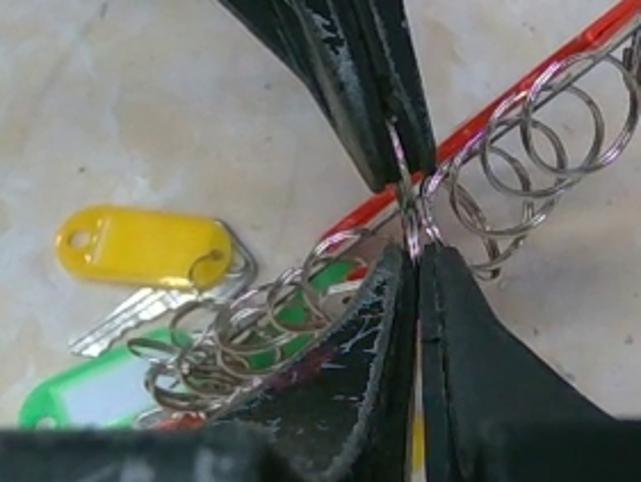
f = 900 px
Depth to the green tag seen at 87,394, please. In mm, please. 248mm.
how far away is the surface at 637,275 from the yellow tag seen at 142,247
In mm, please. 145mm.
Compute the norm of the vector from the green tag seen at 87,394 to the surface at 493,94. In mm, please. 150mm.
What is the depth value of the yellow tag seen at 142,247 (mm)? 259mm.
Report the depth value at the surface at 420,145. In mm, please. 160mm.
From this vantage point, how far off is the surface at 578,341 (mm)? 256mm.
